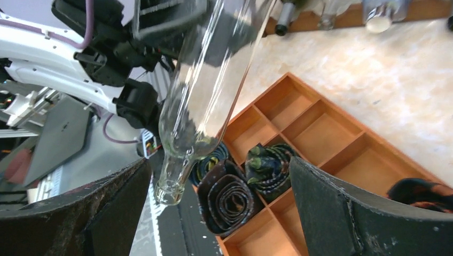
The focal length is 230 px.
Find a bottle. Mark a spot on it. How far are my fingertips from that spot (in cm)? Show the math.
Where the fingertips would meet: at (220, 161), depth ≈ 14.9 cm
Bottle: at (220, 41), depth ≈ 18.8 cm
Ahead = object depth - fingertip depth = 18.8 - 14.9 = 3.9 cm
Right of the fingertips ≈ -0.1 cm
Down from the fingertips ≈ -9.2 cm
Straight-line distance = sqrt(ahead^2 + right^2 + down^2) = sqrt(3.9^2 + (-0.1)^2 + (-9.2)^2) = 10.0 cm
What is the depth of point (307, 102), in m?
0.420
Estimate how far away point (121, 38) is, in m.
0.298
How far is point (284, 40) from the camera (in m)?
0.533
